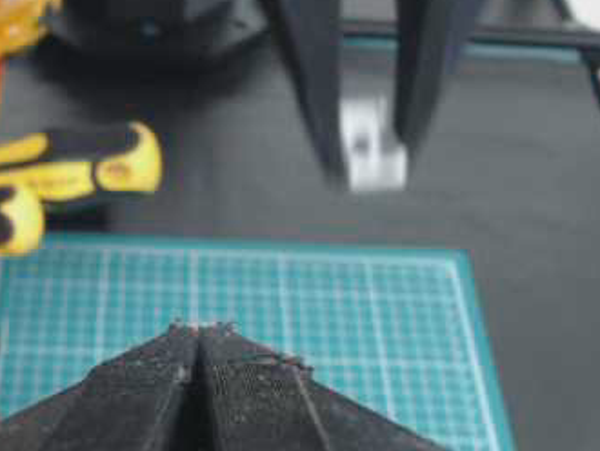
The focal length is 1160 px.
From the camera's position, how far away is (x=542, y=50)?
85.0cm

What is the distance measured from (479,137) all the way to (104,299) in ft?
0.930

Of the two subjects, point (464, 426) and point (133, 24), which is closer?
point (464, 426)

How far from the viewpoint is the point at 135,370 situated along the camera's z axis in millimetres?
129

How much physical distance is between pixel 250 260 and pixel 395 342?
95 millimetres

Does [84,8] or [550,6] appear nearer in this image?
[84,8]

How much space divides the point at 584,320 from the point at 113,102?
1.050 ft

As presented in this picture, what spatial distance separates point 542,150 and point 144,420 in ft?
2.239

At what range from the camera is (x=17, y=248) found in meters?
0.396

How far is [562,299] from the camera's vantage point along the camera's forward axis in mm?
661

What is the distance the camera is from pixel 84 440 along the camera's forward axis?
0.317 ft

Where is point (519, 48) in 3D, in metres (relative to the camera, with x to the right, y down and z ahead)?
(0.156, -0.126, 0.847)

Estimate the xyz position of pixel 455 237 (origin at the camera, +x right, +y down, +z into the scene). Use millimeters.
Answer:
(91, 7, 689)

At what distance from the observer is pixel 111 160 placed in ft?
1.367

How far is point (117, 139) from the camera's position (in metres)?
0.421

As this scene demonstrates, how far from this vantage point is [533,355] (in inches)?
24.62

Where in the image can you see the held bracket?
(373,151)

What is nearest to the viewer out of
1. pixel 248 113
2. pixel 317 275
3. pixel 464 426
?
pixel 464 426
